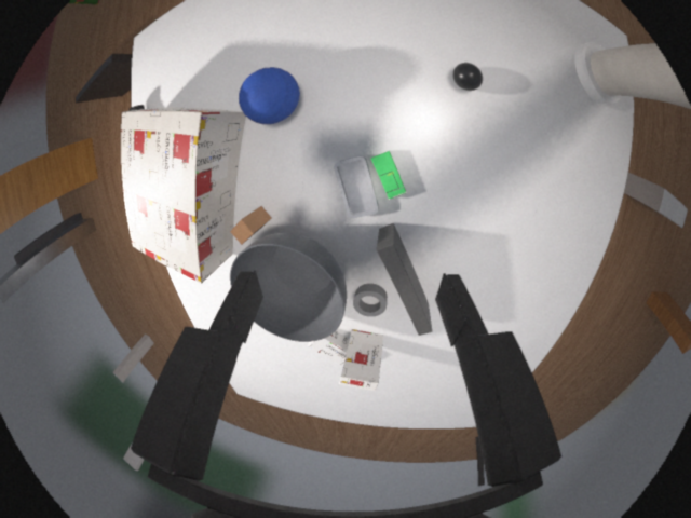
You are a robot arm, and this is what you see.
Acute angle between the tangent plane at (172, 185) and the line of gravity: 90°
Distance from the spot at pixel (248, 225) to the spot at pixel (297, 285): 5.2in
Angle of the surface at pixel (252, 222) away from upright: 1°
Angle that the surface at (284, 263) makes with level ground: 0°
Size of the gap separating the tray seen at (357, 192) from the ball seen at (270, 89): 3.0in
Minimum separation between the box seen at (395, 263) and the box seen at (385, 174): 1.3in
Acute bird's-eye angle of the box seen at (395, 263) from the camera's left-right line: 61°
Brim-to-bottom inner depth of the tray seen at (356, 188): 0.3in
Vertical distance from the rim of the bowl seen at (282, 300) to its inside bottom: 2.9in
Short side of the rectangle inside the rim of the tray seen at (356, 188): 1.2in
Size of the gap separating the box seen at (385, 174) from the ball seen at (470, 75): 4.3in
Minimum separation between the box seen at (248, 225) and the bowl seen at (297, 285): 0.3in
